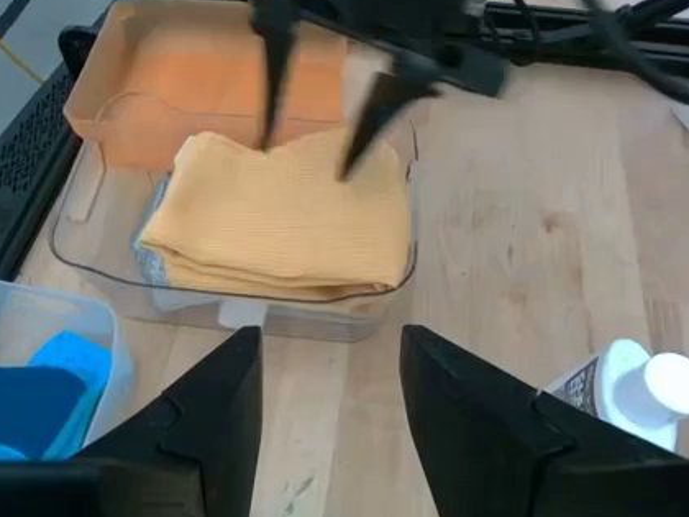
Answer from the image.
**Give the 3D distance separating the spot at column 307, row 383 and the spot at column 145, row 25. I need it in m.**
Taking depth into account, the spot at column 307, row 383 and the spot at column 145, row 25 are 0.427m apart.

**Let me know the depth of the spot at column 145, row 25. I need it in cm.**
Looking through the camera, the spot at column 145, row 25 is about 55.7cm away.

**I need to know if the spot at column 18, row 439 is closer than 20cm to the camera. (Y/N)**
N

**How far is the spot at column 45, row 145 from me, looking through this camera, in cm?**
Along the camera's viewing axis, the spot at column 45, row 145 is 87.7cm out.

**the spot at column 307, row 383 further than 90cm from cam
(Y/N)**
N

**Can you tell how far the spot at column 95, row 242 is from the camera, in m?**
Measured from the camera, the spot at column 95, row 242 is 0.456m away.

